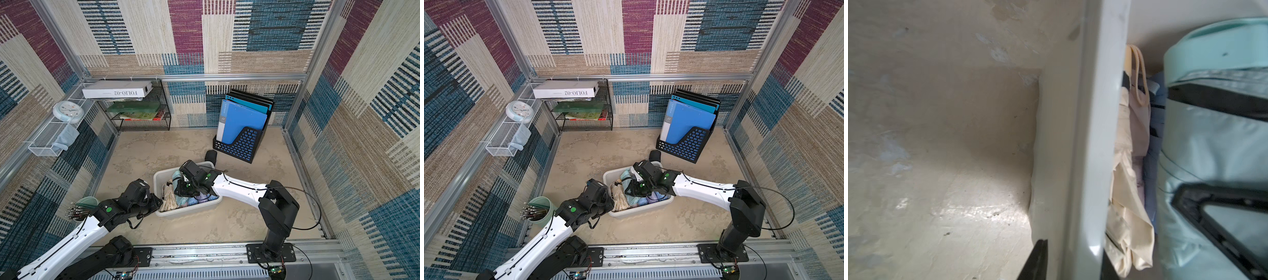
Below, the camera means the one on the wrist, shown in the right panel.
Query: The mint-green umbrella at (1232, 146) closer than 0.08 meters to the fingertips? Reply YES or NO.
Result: NO
